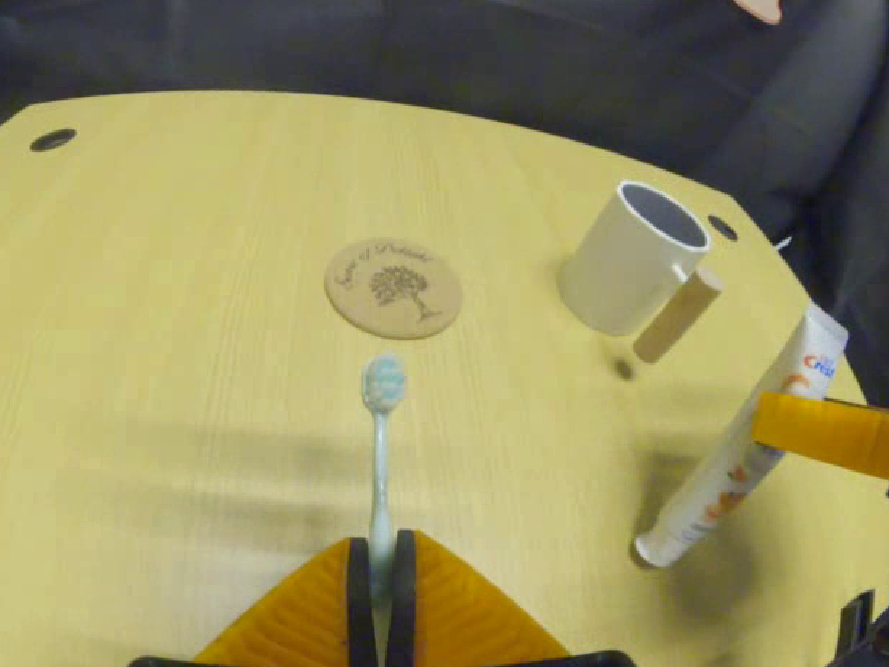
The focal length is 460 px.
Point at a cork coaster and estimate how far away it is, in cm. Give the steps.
Position in the image: (390, 281)
Edges: (326, 288), (459, 288)
Size in pixels = 459 - 326 = 133 px
Physical size ~ 10.1 cm
Depth = focal length * physical size / size in pixels = 460 * 10.1 / 133 = 34.9 cm
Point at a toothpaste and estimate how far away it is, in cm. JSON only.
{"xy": [737, 462], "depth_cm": 17.2}
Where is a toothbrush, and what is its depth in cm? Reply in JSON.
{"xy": [384, 375], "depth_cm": 18.1}
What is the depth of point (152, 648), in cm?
17.0
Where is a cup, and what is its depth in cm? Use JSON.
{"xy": [634, 259], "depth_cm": 29.5}
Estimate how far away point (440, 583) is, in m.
0.110
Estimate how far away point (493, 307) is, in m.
0.352
